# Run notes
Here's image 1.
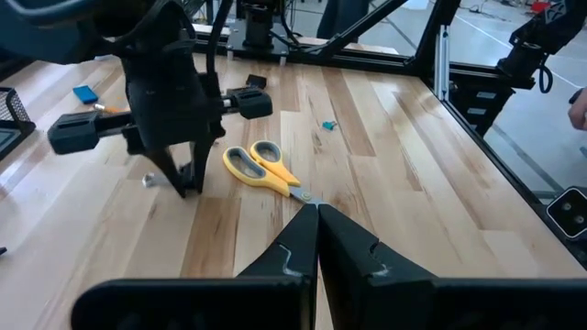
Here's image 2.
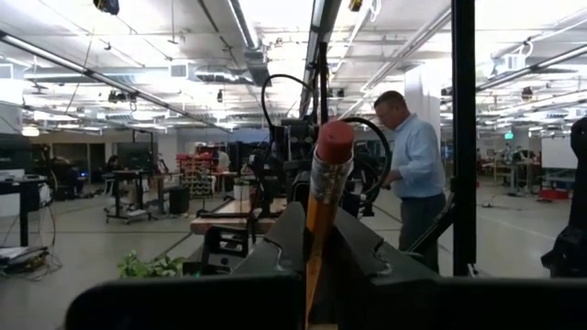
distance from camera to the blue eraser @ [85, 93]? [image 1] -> Roughly 417 mm.
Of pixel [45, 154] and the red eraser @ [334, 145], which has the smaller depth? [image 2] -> The red eraser @ [334, 145].
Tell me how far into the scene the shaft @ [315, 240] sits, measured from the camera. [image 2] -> Roughly 75 mm.
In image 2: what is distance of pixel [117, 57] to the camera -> Roughly 4369 mm.
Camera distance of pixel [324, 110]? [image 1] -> Roughly 486 mm.
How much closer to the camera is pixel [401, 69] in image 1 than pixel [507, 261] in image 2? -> 2174 mm.
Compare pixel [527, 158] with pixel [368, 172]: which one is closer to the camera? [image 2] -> Pixel [368, 172].
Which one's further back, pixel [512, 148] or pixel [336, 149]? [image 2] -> Pixel [512, 148].
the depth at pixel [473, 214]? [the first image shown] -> Roughly 346 mm.
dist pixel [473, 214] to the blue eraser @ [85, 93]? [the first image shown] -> Roughly 536 mm.
